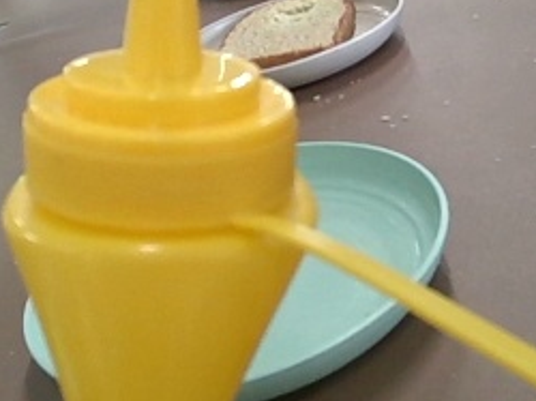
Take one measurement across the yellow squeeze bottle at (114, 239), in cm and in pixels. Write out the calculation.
Real span ~ 3.9 cm
Endpoints: (7, 201), (279, 298)
Apparent span = sqrt((279 - 7)**2 + (298 - 201)**2) = 289 px
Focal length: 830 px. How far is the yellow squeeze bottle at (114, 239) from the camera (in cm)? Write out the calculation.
Distance = focal length * real span / apparent span = 830 * 3.9 / 289 = 11.2 cm
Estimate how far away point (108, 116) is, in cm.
10.5
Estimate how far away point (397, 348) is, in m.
0.325
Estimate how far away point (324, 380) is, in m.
0.320
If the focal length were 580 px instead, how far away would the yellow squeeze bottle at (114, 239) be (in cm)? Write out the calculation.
Distance = focal length * real span / apparent span = 580 * 3.9 / 289 = 7.8 cm
